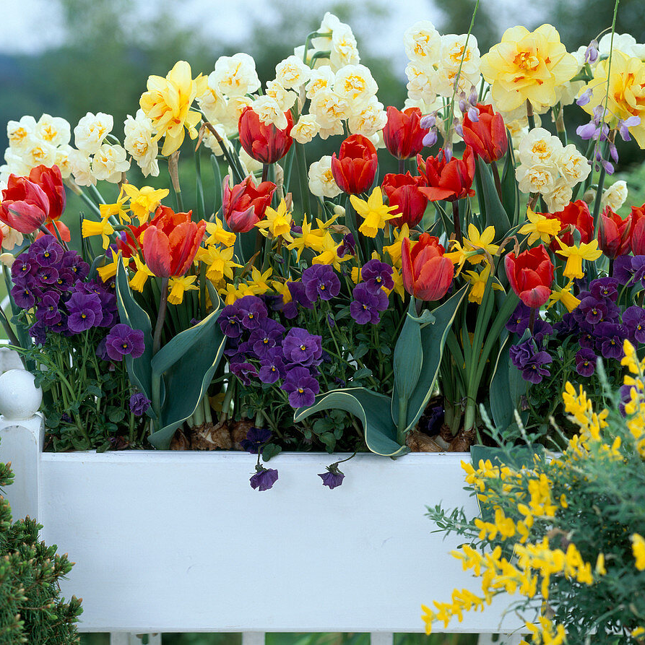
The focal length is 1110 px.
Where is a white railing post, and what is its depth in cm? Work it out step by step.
Pixel: (20, 439)
Endpoints: (14, 369), (27, 514)
Span in pixels = √((27 - 14)² + (514 - 369)²) = 146 px
Real span ≈ 14.8 cm
Depth = focal length · real span / span in pixels = 1110 · 14.8 / 146 = 112.5 cm
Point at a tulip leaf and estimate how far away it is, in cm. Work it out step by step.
Pixel: (433, 355)
Endpoints: (407, 430), (469, 283)
Span in pixels = √((469 - 407)² + (430 - 283)²) = 160 px
Real span ≈ 16.4 cm
Depth = focal length · real span / span in pixels = 1110 · 16.4 / 160 = 113.8 cm
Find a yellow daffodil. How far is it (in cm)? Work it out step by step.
Pixel: (173, 105)
Endpoints: (165, 156), (180, 61)
Span in pixels = √((180 - 165)² + (156 - 61)²) = 96 px
Real span ≈ 10.1 cm
Depth = focal length · real span / span in pixels = 1110 · 10.1 / 96 = 116.8 cm
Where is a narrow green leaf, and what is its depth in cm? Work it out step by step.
Pixel: (367, 416)
Endpoints: (321, 395), (408, 451)
Span in pixels = √((408 - 321)² + (451 - 395)²) = 103 px
Real span ≈ 10.5 cm
Depth = focal length · real span / span in pixels = 1110 · 10.5 / 103 = 113.2 cm
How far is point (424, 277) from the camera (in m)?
1.054
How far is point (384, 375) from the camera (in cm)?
119.9
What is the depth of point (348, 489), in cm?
114.4
